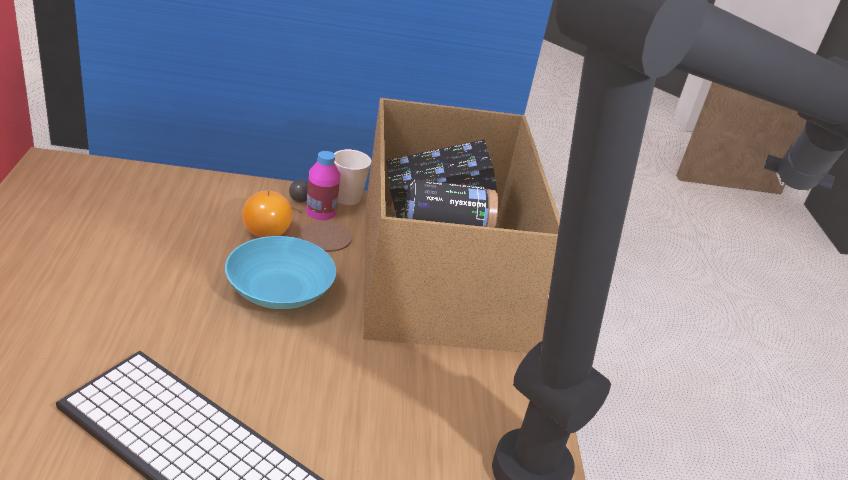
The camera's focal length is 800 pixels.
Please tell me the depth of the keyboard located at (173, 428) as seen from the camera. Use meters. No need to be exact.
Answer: Relative to the camera, the keyboard located at (173, 428) sits at a depth of 1.0 m.
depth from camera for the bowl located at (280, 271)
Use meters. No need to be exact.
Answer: From the look of it, the bowl located at (280, 271) is 1.3 m from the camera.
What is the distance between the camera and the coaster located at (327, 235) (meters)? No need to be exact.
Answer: The coaster located at (327, 235) is at a depth of 1.4 m.
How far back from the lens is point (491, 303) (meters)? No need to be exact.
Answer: The camera's distance to point (491, 303) comes out to 1.2 m.
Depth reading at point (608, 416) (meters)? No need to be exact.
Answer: Looking through the camera, point (608, 416) is about 2.1 m away.
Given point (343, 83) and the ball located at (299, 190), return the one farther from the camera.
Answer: From the camera's viewpoint, the farther of point (343, 83) and the ball located at (299, 190) is point (343, 83).
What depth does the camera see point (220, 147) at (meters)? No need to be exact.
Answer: From the lens, point (220, 147) is about 1.9 m away.
